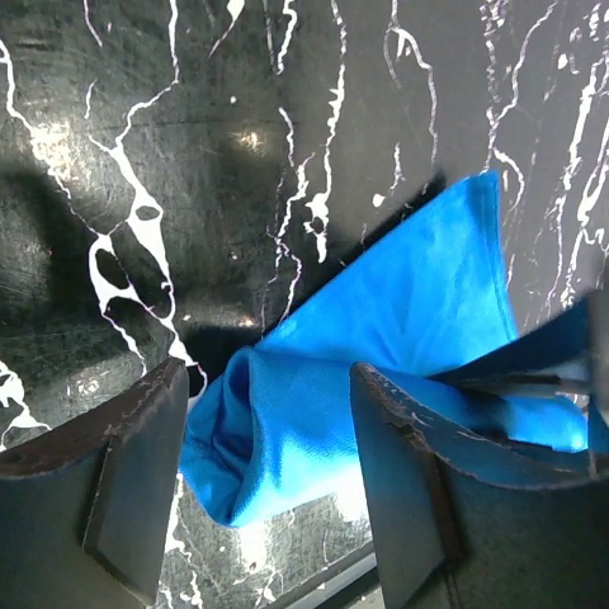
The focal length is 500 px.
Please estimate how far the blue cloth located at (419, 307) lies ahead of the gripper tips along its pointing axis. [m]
The blue cloth located at (419, 307) is 0.069 m ahead.
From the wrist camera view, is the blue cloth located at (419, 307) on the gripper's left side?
no
